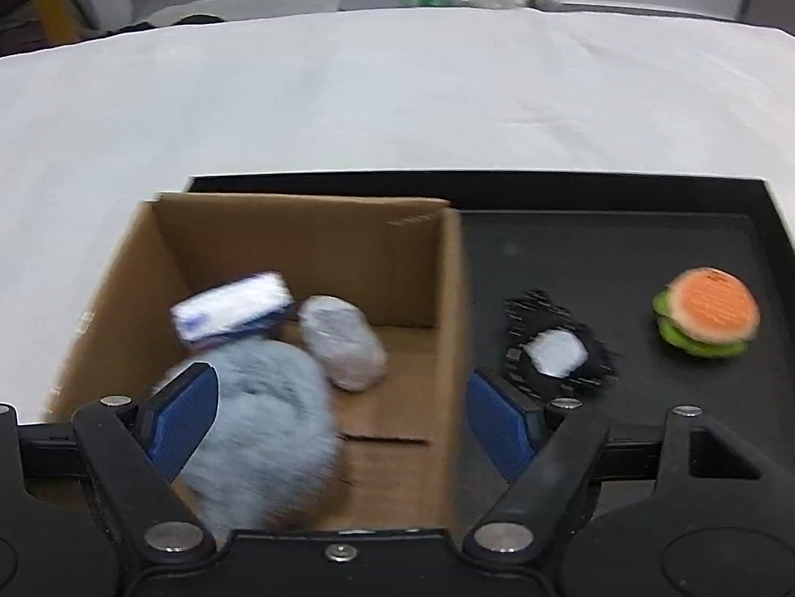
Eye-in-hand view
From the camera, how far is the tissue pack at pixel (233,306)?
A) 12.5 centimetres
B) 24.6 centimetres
B)
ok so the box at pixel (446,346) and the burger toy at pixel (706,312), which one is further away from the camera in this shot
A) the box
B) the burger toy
B)
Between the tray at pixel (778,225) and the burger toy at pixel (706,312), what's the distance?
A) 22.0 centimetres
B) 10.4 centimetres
B)
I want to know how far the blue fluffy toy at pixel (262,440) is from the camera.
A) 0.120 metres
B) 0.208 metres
B)
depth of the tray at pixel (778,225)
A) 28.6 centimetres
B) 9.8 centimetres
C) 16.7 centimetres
A)
